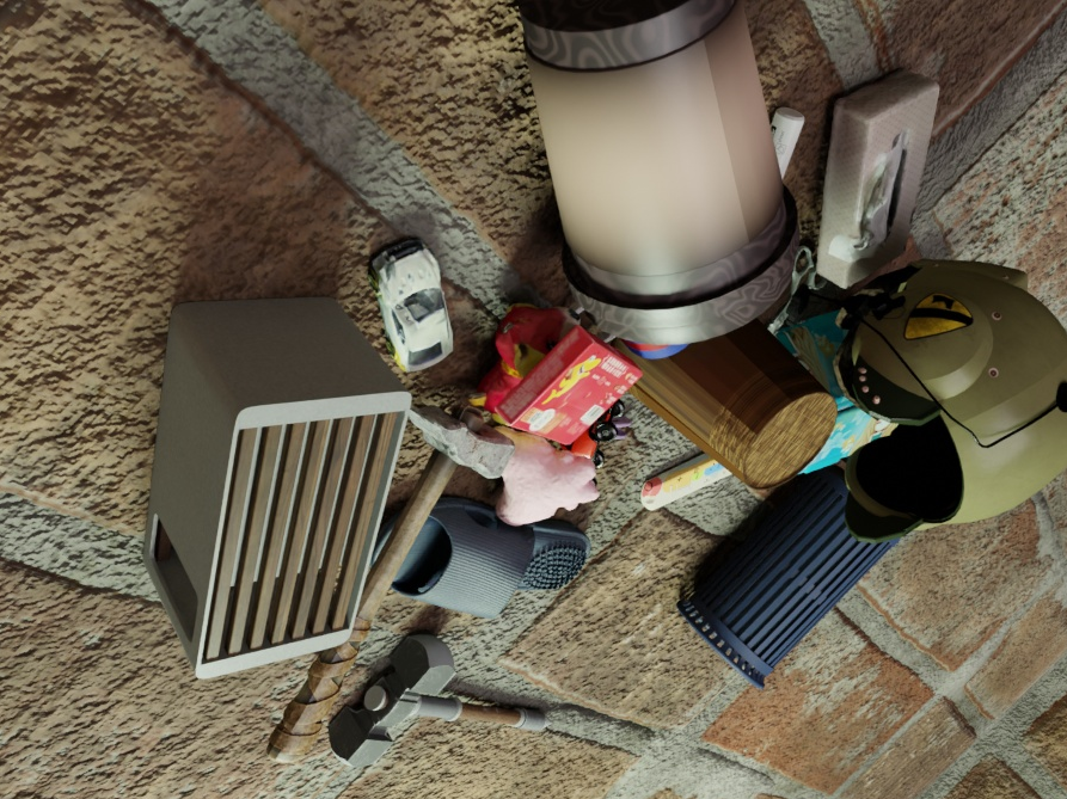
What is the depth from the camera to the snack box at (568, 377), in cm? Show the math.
Opposite edges: (607, 344), (523, 431)
Real size across the view ≈ 9.5 cm
Size in pixels = √((607 − 523)² + (431 − 344)²) = 121 px
Focal length ≈ 1100 px
Depth = focal length × real size ÷ size in pixels = 1100 × 9.5 ÷ 121 = 86.4 cm
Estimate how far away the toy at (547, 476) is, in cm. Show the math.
Opposite edges: (500, 493), (599, 493)
Real size across the view ≈ 8.5 cm
Size in pixels = 599 − 500 = 99 px
Depth = focal length × real size ÷ size in pixels = 1100 × 8.5 ÷ 99 = 94.4 cm
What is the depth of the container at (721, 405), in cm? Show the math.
Opposite edges: (634, 359), (787, 481)
Real size across the view ≈ 16.7 cm
Size in pixels = √((787 − 634)² + (481 − 359)²) = 196 px
Depth = focal length × real size ÷ size in pixels = 1100 × 16.7 ÷ 196 = 93.7 cm
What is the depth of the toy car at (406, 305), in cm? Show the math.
Opposite edges: (397, 240), (431, 367)
Real size across the view ≈ 9.4 cm
Size in pixels = √((431 − 397)² + (367 − 240)²) = 131 px
Depth = focal length × real size ÷ size in pixels = 1100 × 9.4 ÷ 131 = 78.9 cm
